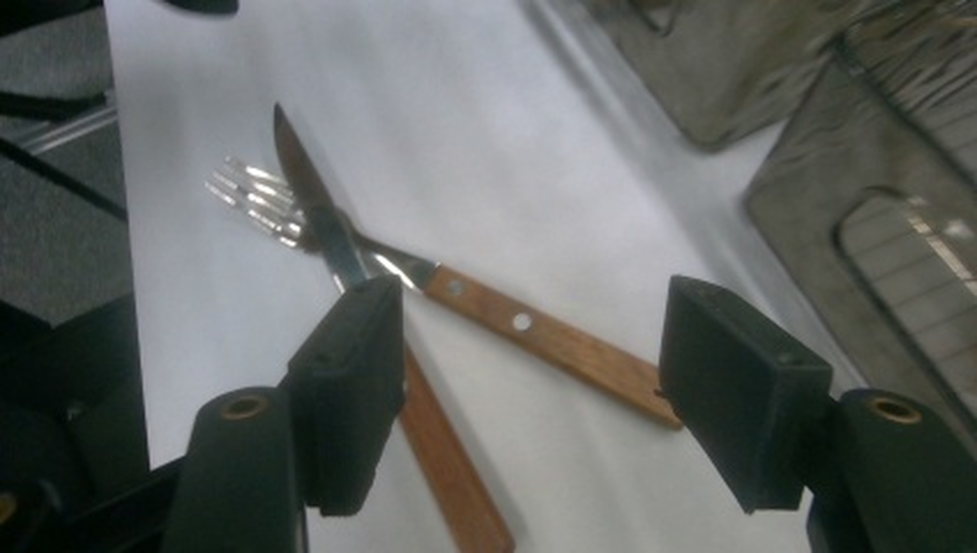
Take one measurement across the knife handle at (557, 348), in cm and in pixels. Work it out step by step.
Physical size ≈ 1.3 cm
Endpoints: (551, 361), (569, 326)
Apparent size = √((569 − 551)² + (361 − 326)²) = 39 px
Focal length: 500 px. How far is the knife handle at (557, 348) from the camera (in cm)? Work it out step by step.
Depth = focal length × physical size ÷ apparent size = 500 × 1.3 ÷ 39 = 16.7 cm
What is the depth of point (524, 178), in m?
0.20
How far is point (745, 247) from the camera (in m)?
0.18
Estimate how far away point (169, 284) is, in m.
0.21
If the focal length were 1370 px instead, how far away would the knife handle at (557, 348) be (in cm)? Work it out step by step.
Depth = focal length × physical size ÷ apparent size = 1370 × 1.3 ÷ 39 = 45.7 cm
